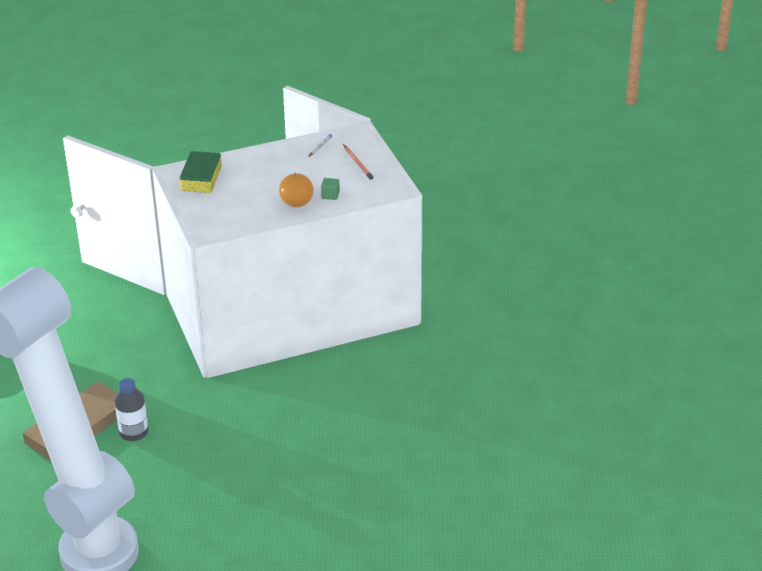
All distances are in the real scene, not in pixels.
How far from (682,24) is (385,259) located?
5.059ft

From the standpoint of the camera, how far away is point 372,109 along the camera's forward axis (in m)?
4.107

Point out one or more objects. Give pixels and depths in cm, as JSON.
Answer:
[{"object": "cube", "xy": [330, 189], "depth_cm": 321.3}, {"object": "sponge", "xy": [200, 172], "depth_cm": 325.1}]

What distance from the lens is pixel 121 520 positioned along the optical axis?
2.955m

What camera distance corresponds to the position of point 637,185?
3.836m

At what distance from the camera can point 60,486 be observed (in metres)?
2.787

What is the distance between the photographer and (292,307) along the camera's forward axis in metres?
3.284

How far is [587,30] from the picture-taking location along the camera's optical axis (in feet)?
14.476

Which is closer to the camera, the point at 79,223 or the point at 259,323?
the point at 259,323

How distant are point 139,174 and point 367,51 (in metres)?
1.162

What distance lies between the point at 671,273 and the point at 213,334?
1029 millimetres

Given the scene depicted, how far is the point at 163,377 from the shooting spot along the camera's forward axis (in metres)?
3.316

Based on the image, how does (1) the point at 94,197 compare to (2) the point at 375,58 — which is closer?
(1) the point at 94,197

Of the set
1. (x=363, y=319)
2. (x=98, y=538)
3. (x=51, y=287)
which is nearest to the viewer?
(x=51, y=287)

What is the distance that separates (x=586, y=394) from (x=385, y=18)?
1.591 meters

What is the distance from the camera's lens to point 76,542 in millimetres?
2877

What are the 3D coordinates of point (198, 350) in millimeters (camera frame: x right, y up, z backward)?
(-367, -132, -3293)

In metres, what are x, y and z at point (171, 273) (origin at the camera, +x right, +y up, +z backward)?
(-0.437, 0.026, -3.400)
